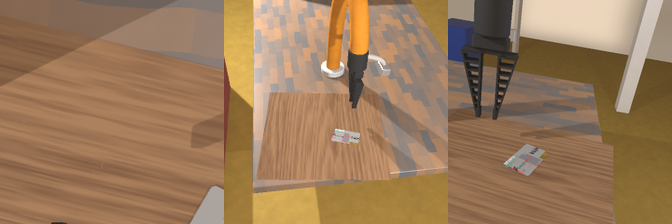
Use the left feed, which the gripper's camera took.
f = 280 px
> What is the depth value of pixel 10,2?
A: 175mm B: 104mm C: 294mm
A
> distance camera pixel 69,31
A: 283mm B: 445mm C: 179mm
C
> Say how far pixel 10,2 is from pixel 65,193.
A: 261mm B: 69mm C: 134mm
C
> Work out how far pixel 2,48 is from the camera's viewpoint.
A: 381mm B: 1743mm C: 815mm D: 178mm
D
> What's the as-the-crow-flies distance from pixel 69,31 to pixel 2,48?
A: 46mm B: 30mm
A
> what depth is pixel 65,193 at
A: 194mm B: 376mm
A
